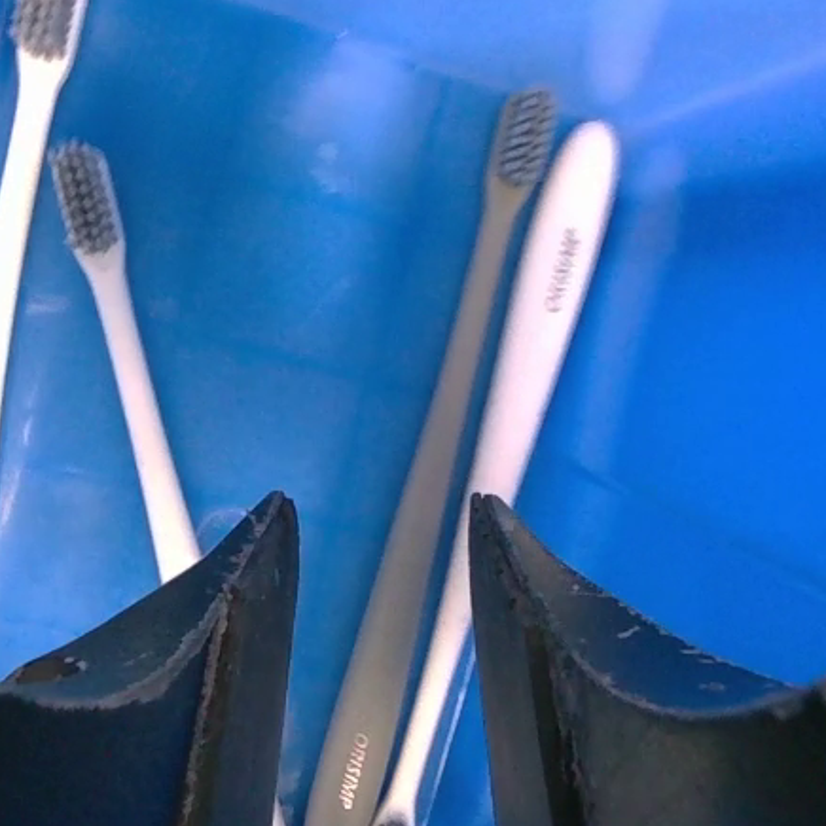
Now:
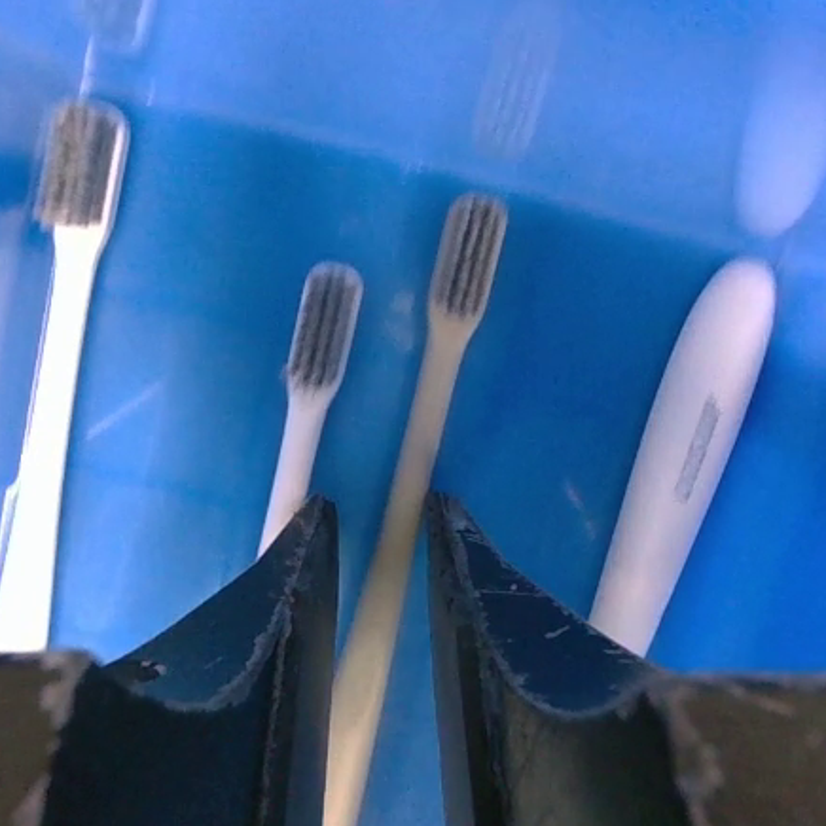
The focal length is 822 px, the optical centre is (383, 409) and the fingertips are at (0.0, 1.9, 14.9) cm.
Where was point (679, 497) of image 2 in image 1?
[552, 308]
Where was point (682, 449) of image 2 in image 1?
[551, 271]
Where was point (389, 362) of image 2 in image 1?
[317, 202]
